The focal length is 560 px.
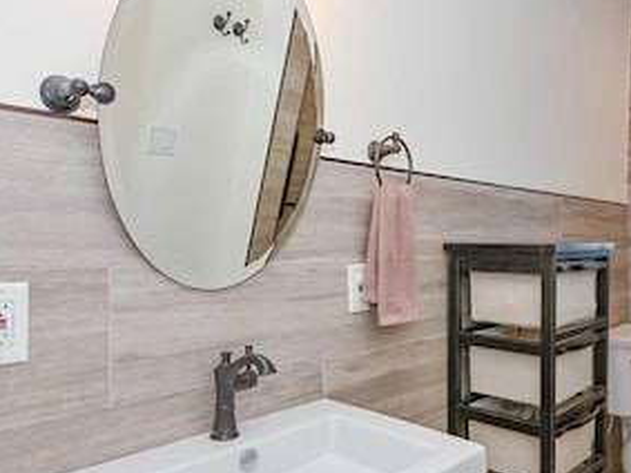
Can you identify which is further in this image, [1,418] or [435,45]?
[435,45]

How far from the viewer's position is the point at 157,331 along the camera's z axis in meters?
1.07

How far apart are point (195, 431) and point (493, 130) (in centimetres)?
137

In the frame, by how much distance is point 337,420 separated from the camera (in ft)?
4.03

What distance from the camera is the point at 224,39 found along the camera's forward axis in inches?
46.9

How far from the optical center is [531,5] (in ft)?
6.83

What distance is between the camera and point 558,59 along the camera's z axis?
2.26m

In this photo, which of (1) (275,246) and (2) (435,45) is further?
(2) (435,45)

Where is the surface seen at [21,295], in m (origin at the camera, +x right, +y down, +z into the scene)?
(-0.46, 0.09, 0.91)

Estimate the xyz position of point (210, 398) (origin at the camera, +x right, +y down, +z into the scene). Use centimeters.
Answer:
(-21, 33, 114)

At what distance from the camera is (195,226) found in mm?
1138

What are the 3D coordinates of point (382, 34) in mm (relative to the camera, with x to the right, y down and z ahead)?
(187, -541, 1506)

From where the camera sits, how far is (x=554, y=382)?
1.43 metres

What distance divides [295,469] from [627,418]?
5.85ft

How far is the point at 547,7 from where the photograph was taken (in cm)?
218

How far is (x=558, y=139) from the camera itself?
2.25 metres

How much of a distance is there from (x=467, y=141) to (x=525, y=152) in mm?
401

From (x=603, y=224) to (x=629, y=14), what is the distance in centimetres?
112

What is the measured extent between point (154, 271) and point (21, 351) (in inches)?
10.1

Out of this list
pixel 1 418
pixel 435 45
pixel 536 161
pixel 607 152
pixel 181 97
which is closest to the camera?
pixel 1 418

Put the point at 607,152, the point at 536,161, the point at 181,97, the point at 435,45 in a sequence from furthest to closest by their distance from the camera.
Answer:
the point at 607,152 > the point at 536,161 > the point at 435,45 > the point at 181,97

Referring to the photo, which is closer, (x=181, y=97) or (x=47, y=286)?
(x=47, y=286)

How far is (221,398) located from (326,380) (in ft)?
1.09
